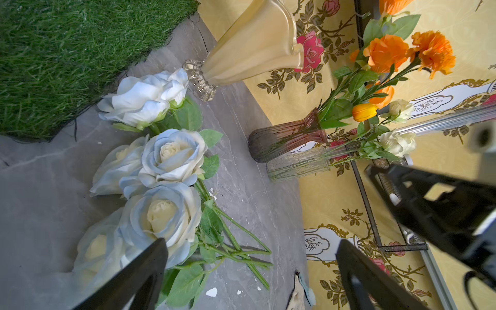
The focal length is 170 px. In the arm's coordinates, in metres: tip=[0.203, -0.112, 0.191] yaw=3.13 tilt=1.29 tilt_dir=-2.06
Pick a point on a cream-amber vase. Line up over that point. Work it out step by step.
Cream-amber vase: at (257, 47)
Spot straight below the gripper: (126, 254)
Gap right in the image ≈ 0.055 m
Gap up in the image ≈ 0.288 m
Image right, in the arm's axes = (cos(yaw), sin(yaw)) = (cos(3.13), sin(3.13)) = (-1.000, 0.012)
Image up, in the arm's axes = (-sin(yaw), cos(yaw)) = (-0.012, -1.000)
Move = gap right × image right + gap up × image up = 0.055 × (-1.000, 0.012) + 0.288 × (-0.012, -1.000) = (-0.058, -0.287) m
Goal = tip + move = (0.203, -0.112) + (-0.058, -0.287) = (0.145, -0.399) m
Length of the move = √((-0.058)² + (-0.287)²) = 0.293 m
Lined up before the move (within 0.02 m)? 0.293 ≥ 0.02, so no
